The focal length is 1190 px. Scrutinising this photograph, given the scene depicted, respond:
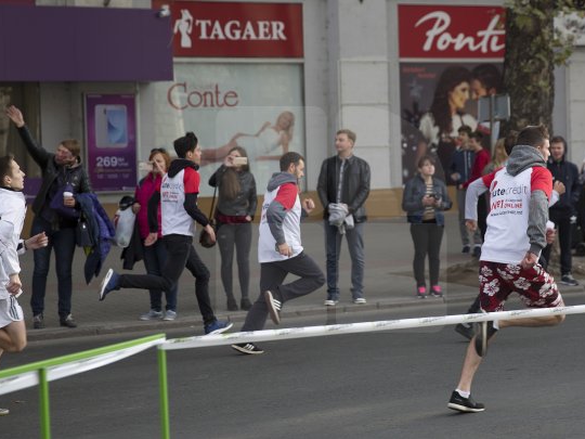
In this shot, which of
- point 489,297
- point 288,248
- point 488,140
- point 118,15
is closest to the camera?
point 489,297

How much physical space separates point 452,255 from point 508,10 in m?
4.01

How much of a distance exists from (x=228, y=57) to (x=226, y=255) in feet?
34.9

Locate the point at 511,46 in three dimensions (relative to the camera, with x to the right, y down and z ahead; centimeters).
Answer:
(285, -225, 1534)

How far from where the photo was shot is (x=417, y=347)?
10103 millimetres

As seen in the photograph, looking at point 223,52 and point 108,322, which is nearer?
point 108,322

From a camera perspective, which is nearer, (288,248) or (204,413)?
(204,413)

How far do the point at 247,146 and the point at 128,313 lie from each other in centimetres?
1071

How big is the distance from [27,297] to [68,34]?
7137mm

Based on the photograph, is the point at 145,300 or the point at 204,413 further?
the point at 145,300

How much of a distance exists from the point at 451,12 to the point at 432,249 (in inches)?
481

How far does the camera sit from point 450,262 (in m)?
16.7

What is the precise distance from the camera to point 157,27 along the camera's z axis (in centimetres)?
2074

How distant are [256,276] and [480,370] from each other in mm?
6960

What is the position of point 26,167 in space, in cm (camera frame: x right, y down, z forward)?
(-465, -91, 2095)

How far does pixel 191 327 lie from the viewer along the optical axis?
39.5 ft

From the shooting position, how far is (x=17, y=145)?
69.3 ft

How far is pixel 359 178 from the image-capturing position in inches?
504

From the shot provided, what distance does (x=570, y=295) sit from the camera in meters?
13.7

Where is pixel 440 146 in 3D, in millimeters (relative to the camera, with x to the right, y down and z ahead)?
(3063, -1504, 24506)

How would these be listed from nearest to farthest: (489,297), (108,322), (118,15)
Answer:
(489,297) < (108,322) < (118,15)

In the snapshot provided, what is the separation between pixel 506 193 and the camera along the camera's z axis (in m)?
7.61

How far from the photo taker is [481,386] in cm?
827
